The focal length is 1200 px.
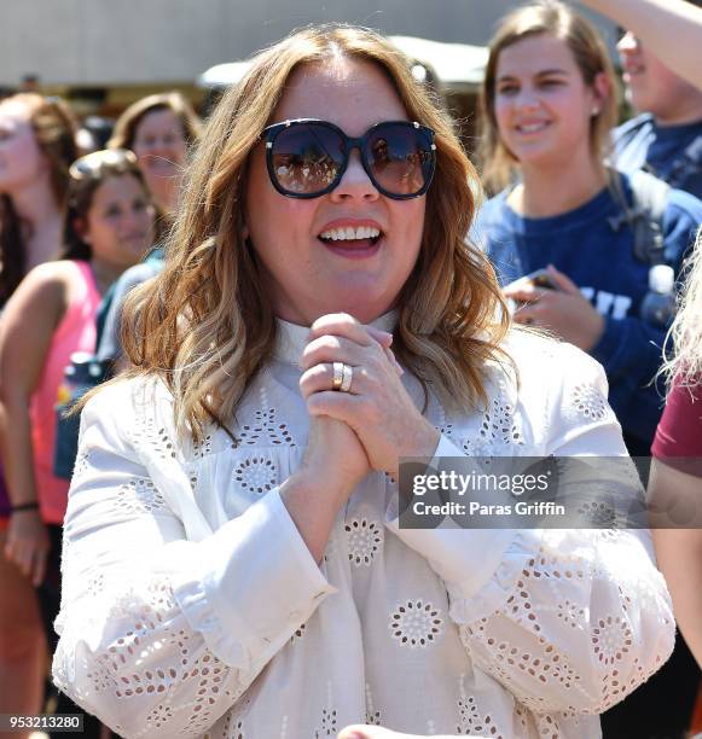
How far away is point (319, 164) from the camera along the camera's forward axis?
6.75ft

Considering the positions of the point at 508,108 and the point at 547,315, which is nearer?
the point at 547,315

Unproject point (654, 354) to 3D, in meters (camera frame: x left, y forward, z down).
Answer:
(-0.80, 3.17, -0.04)

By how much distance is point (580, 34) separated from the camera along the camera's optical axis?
370 cm

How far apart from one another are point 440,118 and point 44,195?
318cm

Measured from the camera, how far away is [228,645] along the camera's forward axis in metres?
1.81

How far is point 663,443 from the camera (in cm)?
217

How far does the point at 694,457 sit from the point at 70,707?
231cm

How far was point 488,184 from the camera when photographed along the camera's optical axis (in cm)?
416

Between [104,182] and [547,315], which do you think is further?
[104,182]

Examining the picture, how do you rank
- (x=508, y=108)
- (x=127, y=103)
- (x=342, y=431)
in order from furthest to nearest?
(x=127, y=103), (x=508, y=108), (x=342, y=431)

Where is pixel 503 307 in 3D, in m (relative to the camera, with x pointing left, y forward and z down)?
(-0.28, 2.23, -0.12)

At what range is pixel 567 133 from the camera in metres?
3.61

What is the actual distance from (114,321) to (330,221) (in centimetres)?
170

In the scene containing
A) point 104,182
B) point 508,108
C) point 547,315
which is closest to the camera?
point 547,315

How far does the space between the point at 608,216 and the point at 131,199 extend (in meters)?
1.87

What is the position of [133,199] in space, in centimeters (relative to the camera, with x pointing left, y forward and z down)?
(81, 446, -63)

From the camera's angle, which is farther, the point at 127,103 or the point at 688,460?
the point at 127,103

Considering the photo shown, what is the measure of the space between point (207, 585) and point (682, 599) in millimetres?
931

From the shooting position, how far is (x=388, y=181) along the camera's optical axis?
6.85 feet

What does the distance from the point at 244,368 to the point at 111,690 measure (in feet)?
1.96

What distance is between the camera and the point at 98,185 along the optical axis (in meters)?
4.48

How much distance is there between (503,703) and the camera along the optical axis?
1.90 m
